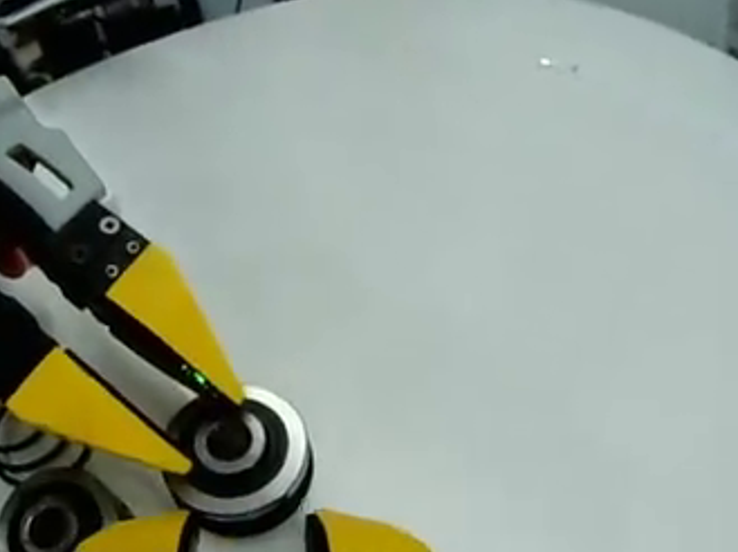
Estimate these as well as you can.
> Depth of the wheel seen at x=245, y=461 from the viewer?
11.5 centimetres
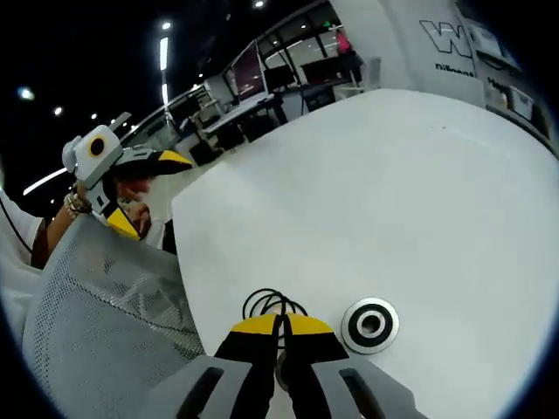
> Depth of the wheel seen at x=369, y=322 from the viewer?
10.2 centimetres
